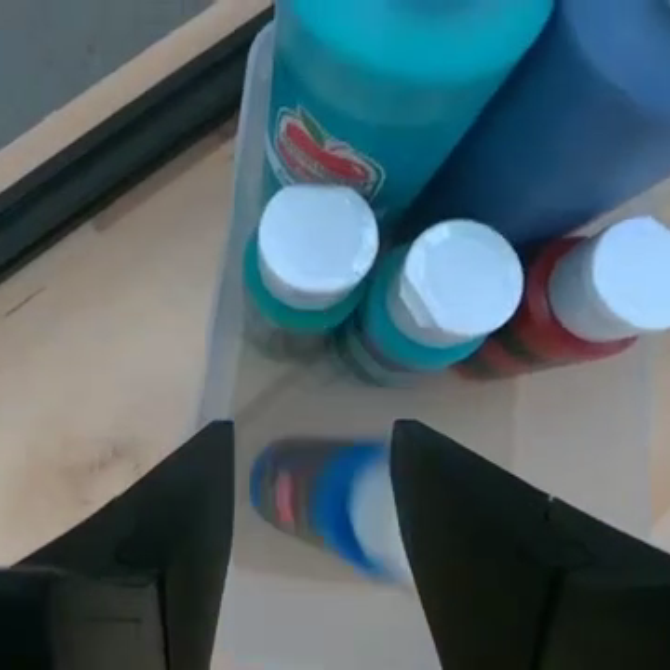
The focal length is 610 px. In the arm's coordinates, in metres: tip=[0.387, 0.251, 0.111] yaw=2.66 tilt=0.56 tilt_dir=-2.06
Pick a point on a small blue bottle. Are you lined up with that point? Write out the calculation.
Small blue bottle: pixel (319, 501)
Where the gripper would land: (300, 457)
Gap right in the picture ≈ 0.004 m
Gap up in the picture ≈ -0.012 m
Picture right, in the arm's axes = (cos(yaw), sin(yaw)) = (cos(2.66), sin(2.66)) = (-0.886, 0.463)
Picture up, in the arm's axes = (-sin(yaw), cos(yaw)) = (-0.463, -0.886)
Move = gap right × picture right + gap up × picture up = 0.004 × (-0.886, 0.463) + (-0.012) × (-0.463, -0.886) = (0.002, 0.012) m
New position = tip + move = (0.387, 0.251) + (0.002, 0.012) = (0.389, 0.263) m
Distance to move = √(0.002² + 0.012²) = 0.012 m
Lined up (within 0.02 m)? 0.012 < 0.02, so yes
